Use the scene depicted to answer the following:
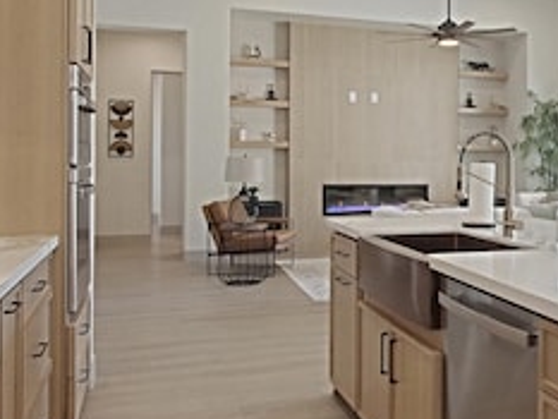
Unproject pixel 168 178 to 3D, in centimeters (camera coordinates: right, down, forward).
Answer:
(-163, -53, 1155)

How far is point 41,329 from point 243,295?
3.72 m

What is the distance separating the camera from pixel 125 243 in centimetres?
1069

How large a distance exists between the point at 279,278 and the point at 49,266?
4.44 meters

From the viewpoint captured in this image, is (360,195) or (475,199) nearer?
(475,199)

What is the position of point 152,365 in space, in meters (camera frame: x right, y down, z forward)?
(-0.71, 0.92, 4.51)

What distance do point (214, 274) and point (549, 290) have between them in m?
6.17

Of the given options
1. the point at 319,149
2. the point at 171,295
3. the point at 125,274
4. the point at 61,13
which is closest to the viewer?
the point at 61,13

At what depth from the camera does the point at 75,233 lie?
3308 mm

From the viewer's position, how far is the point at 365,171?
31.3 feet

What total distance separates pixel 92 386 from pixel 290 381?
3.47 ft

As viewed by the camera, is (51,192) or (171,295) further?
(171,295)

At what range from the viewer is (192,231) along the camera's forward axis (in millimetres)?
8876

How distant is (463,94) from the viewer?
10.3 meters

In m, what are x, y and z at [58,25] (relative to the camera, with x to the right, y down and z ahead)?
(-0.89, -0.78, 3.12)

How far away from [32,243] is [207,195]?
5.81 metres

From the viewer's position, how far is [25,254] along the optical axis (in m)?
2.66

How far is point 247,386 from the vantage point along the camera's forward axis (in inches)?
157

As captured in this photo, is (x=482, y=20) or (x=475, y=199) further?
(x=482, y=20)

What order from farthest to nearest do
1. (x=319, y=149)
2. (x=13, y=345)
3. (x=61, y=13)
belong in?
(x=319, y=149), (x=61, y=13), (x=13, y=345)

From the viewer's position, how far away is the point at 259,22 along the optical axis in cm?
942

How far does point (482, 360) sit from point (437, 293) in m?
0.35

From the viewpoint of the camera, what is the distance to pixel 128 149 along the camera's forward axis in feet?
36.7
